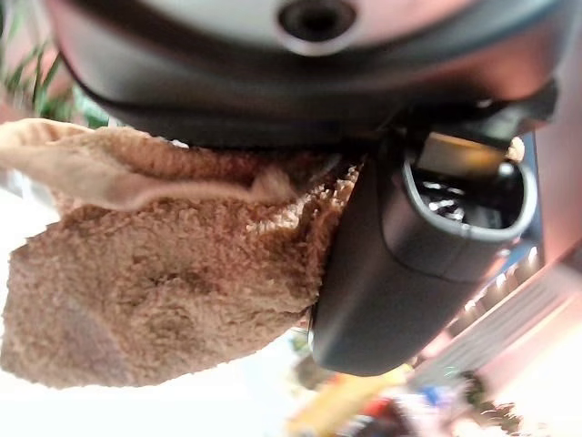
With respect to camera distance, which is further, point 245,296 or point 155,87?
point 245,296

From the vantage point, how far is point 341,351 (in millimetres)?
85

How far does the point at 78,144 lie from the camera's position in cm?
7.8

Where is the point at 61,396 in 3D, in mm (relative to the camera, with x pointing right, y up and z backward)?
(-217, -146, -241)

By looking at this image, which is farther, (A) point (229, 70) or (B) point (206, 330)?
(B) point (206, 330)

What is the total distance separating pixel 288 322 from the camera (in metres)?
0.08

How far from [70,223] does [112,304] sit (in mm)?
26

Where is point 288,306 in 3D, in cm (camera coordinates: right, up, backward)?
(-0.5, -2.1, -7.8)

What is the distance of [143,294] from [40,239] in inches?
1.29

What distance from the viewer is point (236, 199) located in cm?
7.7

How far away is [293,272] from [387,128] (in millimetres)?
43

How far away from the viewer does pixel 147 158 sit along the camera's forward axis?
76 millimetres

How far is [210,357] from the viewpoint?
0.09 meters

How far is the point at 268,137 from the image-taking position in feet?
0.22

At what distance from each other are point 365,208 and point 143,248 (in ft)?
0.20

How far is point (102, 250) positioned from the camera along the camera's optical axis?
3.02 inches

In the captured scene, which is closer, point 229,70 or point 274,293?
point 229,70

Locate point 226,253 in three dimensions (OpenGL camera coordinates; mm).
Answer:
(-22, -6, -75)

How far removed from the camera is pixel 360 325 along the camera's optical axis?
0.241 ft

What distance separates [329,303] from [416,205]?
0.04 metres

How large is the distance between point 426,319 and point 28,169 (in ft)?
0.37
